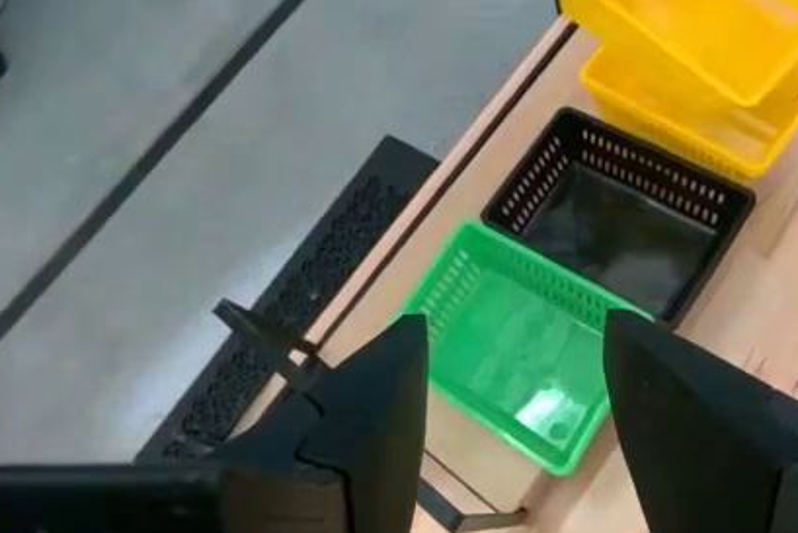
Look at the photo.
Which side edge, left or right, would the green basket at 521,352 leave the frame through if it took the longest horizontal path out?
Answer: left
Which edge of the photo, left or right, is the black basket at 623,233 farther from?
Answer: left
